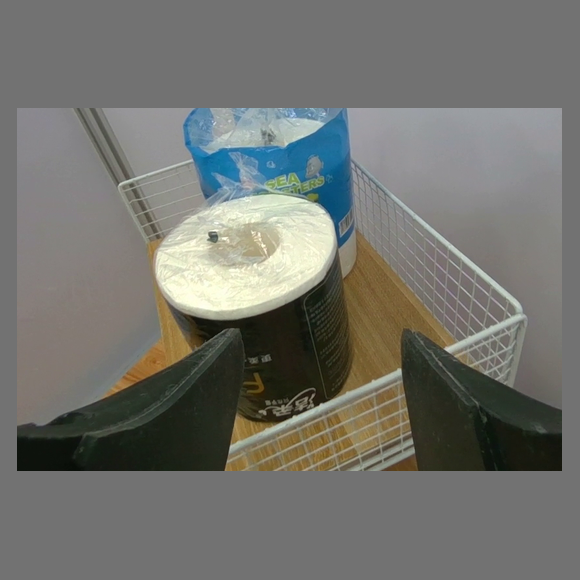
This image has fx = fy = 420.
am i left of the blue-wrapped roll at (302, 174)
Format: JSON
{"result": false}
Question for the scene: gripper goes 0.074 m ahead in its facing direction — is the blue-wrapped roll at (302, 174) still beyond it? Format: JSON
{"result": true}
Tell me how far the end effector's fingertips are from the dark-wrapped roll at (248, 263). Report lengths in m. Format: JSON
{"result_m": 0.079}
